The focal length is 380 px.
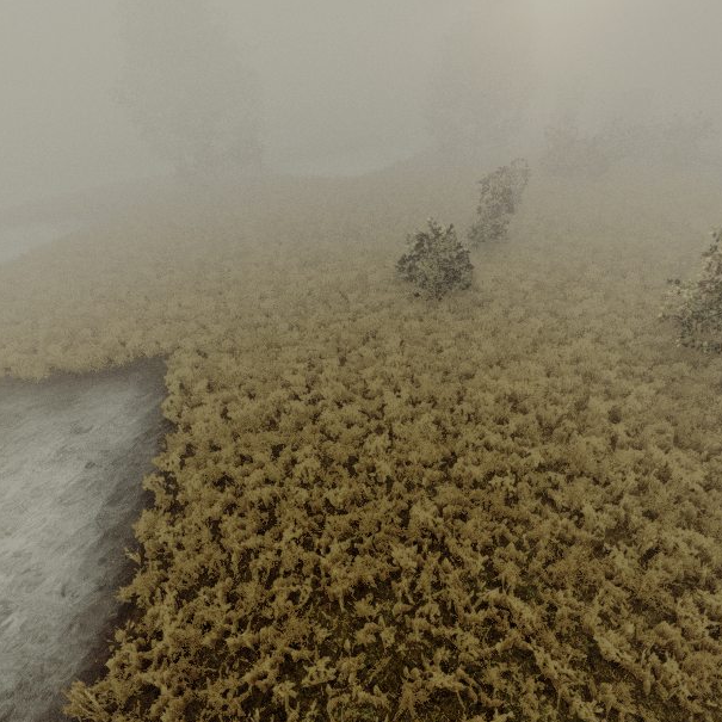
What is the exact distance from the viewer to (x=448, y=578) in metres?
7.13

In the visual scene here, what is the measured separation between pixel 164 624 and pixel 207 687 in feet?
3.87

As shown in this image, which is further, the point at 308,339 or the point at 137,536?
the point at 308,339

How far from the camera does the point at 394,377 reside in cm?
1166

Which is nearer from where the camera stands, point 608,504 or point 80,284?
point 608,504

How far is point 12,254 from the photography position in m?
28.4

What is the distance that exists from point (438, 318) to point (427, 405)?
5074 mm

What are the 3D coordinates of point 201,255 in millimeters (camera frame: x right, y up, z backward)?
(-9506, 6249, -22493)

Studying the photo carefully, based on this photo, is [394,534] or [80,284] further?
[80,284]

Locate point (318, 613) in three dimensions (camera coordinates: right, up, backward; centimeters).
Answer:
(-75, -440, -669)

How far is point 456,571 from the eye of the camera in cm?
690

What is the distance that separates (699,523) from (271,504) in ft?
28.6

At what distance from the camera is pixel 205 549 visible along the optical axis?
7.82 metres

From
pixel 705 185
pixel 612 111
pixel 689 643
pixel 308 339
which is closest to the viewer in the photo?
pixel 689 643

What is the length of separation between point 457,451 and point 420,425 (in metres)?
1.13

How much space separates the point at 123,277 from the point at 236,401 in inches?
563

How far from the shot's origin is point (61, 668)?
256 inches

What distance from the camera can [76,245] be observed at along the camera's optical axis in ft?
88.4

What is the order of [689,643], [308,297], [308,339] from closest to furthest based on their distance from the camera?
[689,643]
[308,339]
[308,297]
